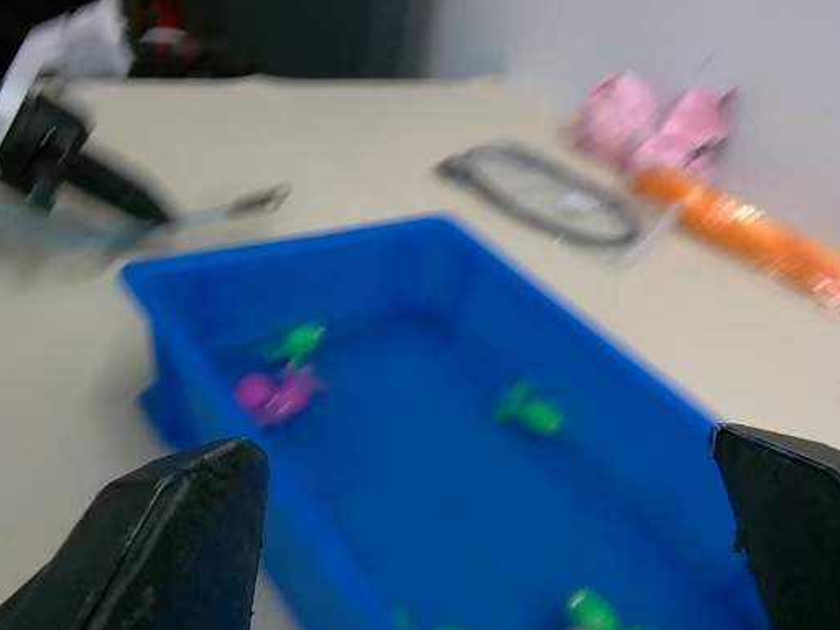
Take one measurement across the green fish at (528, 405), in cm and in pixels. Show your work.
Actual size ≈ 3.6 cm
Edges: (502, 397), (563, 417)
Apparent size = √((563 - 502)² + (417 - 397)²) = 64 px
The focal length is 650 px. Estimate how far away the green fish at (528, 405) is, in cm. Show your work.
Depth = focal length × actual size / apparent size = 650 × 3.6 / 64 = 36.6 cm
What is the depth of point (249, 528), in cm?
9.2
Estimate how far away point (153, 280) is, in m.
0.290
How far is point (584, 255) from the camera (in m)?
0.604
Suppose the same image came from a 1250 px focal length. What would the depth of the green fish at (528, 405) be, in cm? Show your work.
Depth = focal length × actual size / apparent size = 1250 × 3.6 / 64 = 70.3 cm
